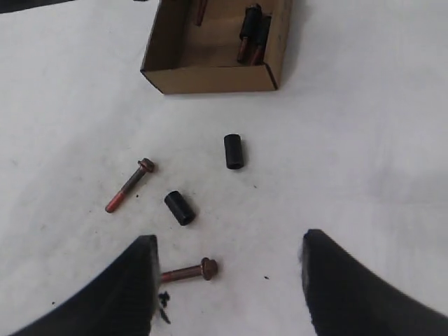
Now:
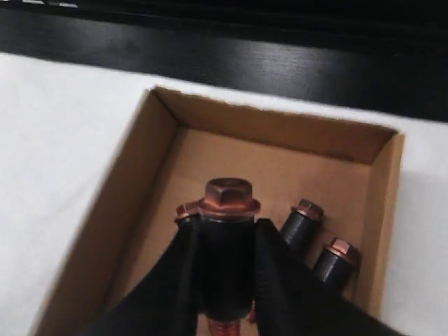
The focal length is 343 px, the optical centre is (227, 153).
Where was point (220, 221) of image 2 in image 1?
moved
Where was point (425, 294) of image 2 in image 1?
[317, 15]
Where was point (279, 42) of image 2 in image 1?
out of view
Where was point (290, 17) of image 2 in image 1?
out of view
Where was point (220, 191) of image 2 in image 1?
moved
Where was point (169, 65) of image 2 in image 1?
out of view
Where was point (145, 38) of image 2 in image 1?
out of view
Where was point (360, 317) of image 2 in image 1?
on the gripper
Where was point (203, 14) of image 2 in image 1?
out of view
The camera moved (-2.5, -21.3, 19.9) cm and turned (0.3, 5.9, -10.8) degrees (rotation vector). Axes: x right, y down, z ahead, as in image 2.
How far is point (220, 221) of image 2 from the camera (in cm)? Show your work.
Match in image 1: it moved, so can't triangulate
Depth ≈ 10.2 cm
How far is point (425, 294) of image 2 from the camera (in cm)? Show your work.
Match in image 1: (317, 15)
Lens distortion: small
With the camera's turn undone = (317, 15) rotated by (-0.3, -5.9, 10.8) degrees = (303, 36)
Parallax in y = 36 - 294 = -258 px
Pixels from centre = 36 - 153 = -117 px
Depth = (focal length × move down - pixels from centre × move ahead) / parallax = (343 × (-21.3) - (-117) × 19.9) / (-258) = (-7305.9 - (-2328.3)) / (-258) = -4977.6 / (-258) = 19.3 cm
